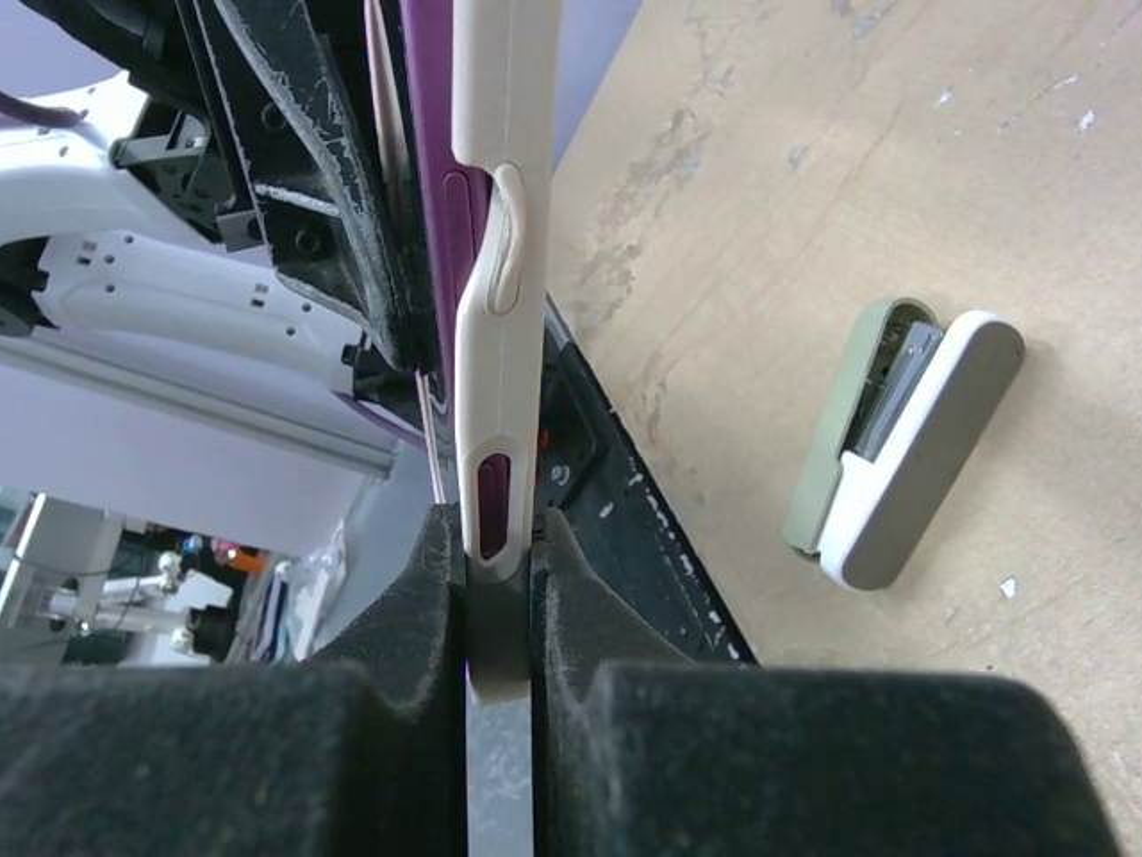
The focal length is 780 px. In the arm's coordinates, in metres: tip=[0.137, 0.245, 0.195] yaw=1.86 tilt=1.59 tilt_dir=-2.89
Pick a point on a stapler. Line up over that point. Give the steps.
Stapler: at (925, 375)
Where the gripper would land: (1087, 697)
Gap right in the image ≈ 0.014 m (measured in the arm's xy plane; from this camera angle, the point appears left of the landing spot)
Gap up in the image ≈ 0.100 m
Image right, in the arm's axes = (cos(yaw), sin(yaw)) = (cos(1.86), sin(1.86)) = (-0.285, 0.958)
Image up, in the arm's axes = (-sin(yaw), cos(yaw)) = (-0.958, -0.285)
Move = gap right × image right + gap up × image up = 0.014 × (-0.285, 0.958) + 0.100 × (-0.958, -0.285) = (-0.100, -0.015) m
Goal = tip + move = (0.137, 0.245) + (-0.100, -0.015) = (0.037, 0.230) m
Distance to move = √((-0.100)² + (-0.015)²) = 0.101 m
Already lined up (within 0.02 m)? 0.101 ≥ 0.02, so no
